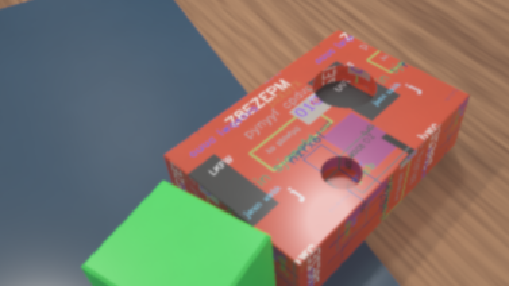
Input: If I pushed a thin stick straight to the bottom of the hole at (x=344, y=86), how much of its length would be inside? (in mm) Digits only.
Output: 10
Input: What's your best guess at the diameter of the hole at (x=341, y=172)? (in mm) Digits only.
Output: 18
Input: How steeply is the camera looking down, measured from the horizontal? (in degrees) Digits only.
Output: 48
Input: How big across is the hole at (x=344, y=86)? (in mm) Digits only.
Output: 31
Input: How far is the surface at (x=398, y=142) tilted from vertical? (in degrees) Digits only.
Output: 90
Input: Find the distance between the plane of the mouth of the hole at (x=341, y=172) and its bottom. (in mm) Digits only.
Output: 8
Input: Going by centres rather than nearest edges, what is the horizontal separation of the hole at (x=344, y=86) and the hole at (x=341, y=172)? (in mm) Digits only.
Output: 54
